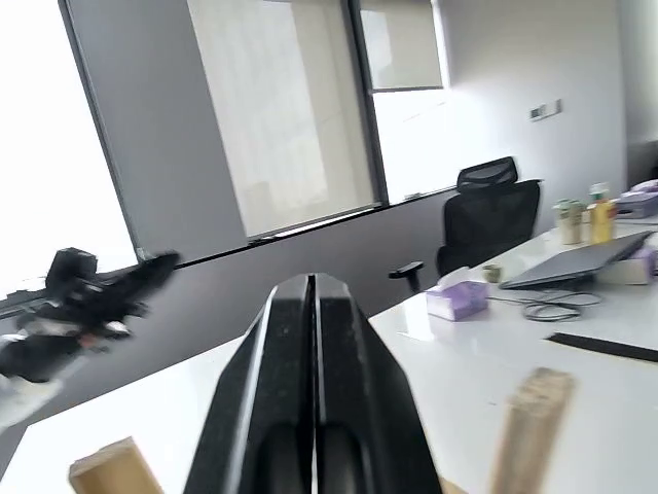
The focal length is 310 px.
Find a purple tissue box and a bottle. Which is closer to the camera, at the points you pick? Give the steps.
Purple tissue box: pixel (455, 303), depth ≈ 73.5 cm
Bottle: pixel (601, 210), depth ≈ 95.2 cm
Comparison: 73.5 < 95.2
Answer: purple tissue box
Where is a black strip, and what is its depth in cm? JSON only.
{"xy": [607, 347], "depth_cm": 51.3}
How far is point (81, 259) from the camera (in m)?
0.274
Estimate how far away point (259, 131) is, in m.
1.686
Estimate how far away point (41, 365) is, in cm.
23.8
